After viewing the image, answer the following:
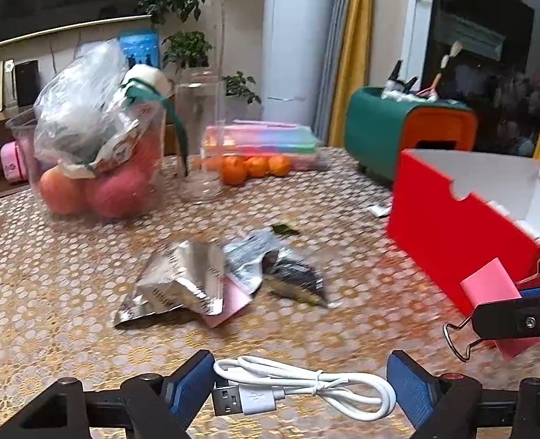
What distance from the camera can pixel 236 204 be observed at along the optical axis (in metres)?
0.51

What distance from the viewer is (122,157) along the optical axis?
1.439 feet

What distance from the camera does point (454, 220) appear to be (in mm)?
323

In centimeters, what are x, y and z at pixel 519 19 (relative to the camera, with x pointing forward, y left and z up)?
(171.5, -149.6, 132.8)

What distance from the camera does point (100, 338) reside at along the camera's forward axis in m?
0.28

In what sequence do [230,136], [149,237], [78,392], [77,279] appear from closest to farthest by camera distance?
[78,392] → [77,279] → [149,237] → [230,136]

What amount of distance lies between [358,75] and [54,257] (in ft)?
5.00

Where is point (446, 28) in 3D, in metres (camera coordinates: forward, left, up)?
(1.566, -0.851, 0.995)

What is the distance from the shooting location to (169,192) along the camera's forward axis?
53.6 cm

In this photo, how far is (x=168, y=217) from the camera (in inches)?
18.56

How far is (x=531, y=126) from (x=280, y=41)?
1.88 metres

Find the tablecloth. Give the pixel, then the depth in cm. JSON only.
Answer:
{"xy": [31, 314], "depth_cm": 29.8}

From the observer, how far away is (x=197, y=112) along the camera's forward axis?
1.490ft

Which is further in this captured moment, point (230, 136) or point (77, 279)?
point (230, 136)

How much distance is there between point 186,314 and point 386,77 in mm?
1617

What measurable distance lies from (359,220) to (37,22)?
5.868 feet

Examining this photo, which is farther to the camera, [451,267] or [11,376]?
[451,267]

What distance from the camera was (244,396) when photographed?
0.13 meters
